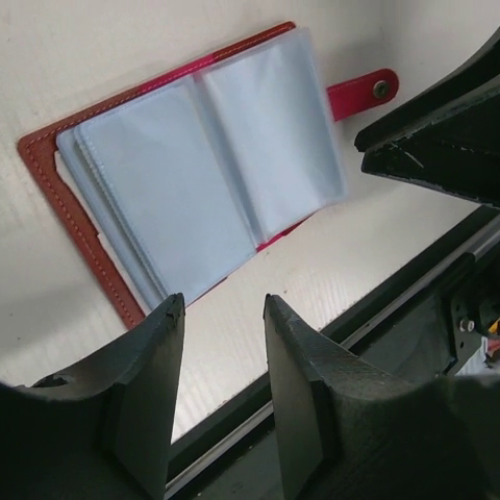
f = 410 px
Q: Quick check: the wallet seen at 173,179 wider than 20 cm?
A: No.
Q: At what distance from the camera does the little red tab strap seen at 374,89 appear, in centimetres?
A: 24.3 cm.
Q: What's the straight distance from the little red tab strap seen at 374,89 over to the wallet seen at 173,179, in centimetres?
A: 14.2 cm.
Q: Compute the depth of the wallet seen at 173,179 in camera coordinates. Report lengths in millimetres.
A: 187 mm.
